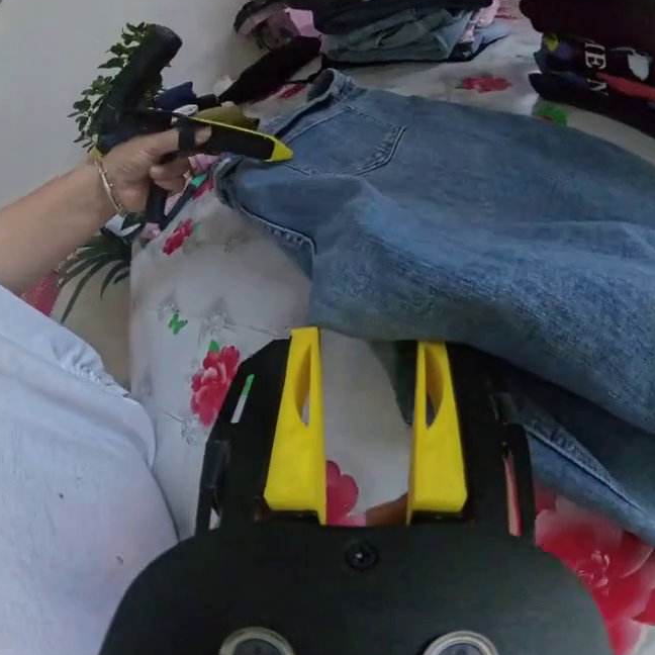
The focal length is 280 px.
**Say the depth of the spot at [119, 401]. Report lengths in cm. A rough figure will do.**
About 36 cm from the camera.

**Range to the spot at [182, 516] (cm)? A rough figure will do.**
It's roughly 30 cm from the lens.

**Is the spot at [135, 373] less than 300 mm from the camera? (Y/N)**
N

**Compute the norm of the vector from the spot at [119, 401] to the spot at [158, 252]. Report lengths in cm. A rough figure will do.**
Just about 43 cm.

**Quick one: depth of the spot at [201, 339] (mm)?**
The depth is 413 mm.

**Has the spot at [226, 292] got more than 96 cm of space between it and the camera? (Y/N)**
N

